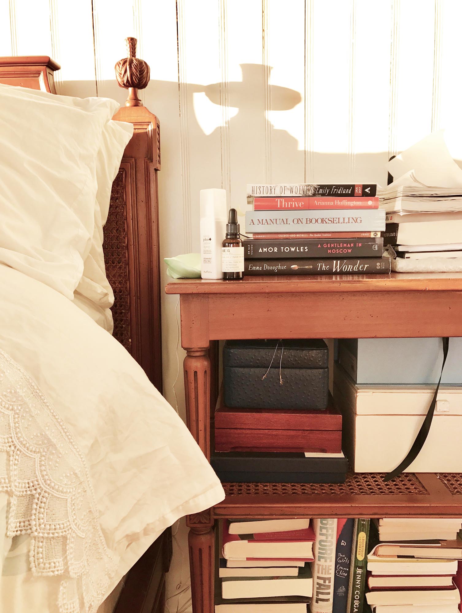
The real-world length of the black ribbon located at (422, 427) comes to approximately 10 in.
The bigger of the two, the hardcover book located at (317, 266) or the book with red spine located at (313, 203), is the hardcover book.
Along the camera's viewing axis, the black textured box located at (278, 468) is 39 in out.
The distance from the camera to the book with red spine located at (313, 203) is 39 in.
